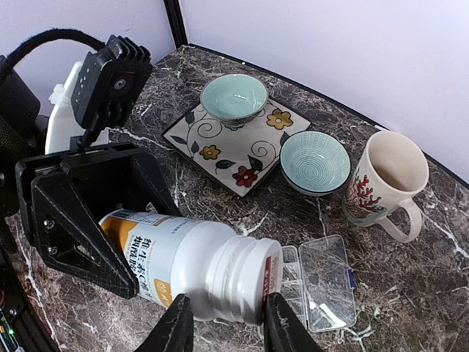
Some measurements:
Query: For the shortest reach from an image edge to the mug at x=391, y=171, should the arm enter from the right or left edge?
Result: Right.
Query: Does a band rising from the image's bottom edge touch the bottle at x=227, y=271 before it touches the mug?
Result: Yes.
Query: If you walked around to the far side and faced the camera, would the mug be on your left or right relative to the bottle at x=227, y=271?
Result: Left.
Query: Considering only the bottle at x=227, y=271 and the mug, is the mug in the background or the foreground?
Result: The background.
Query: If the bottle at x=227, y=271 were perfectly sharp in this shot, would any blur on the mug come from it being in front of the focus or behind the focus?
Result: Behind the focus.
